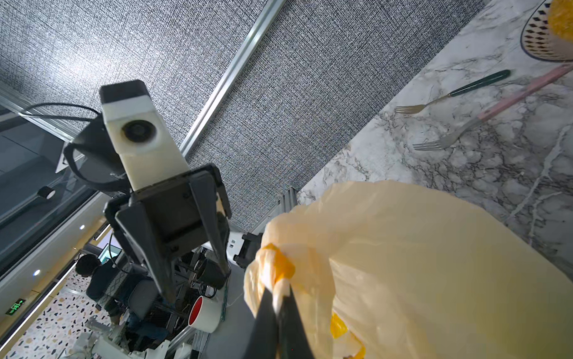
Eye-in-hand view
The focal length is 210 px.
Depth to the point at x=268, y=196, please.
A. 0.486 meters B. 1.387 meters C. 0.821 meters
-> C.
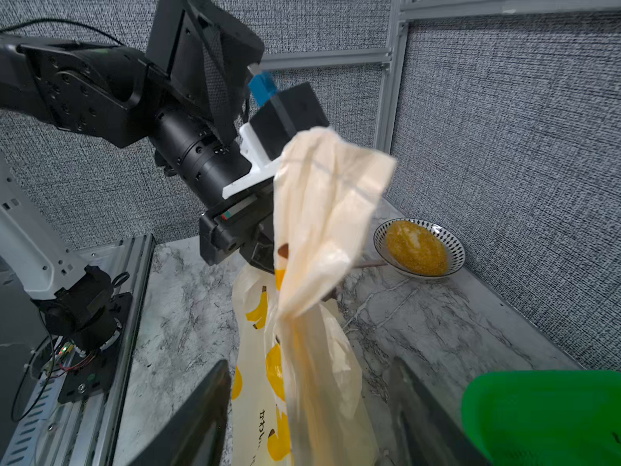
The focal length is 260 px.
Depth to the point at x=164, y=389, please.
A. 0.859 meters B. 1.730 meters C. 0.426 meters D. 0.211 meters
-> C.
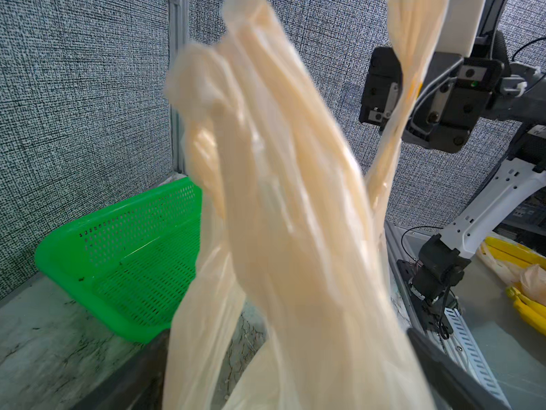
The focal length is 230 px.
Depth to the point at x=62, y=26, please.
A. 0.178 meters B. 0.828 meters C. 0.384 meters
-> C.
